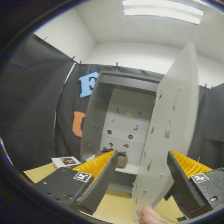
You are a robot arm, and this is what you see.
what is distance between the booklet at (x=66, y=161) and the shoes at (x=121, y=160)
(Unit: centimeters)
58

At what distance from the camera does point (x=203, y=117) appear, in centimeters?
73

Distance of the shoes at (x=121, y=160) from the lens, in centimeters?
60

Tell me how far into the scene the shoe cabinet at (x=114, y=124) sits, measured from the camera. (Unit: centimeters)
82

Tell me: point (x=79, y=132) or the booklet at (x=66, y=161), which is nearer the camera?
booklet at (x=66, y=161)

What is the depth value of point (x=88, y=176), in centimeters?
8

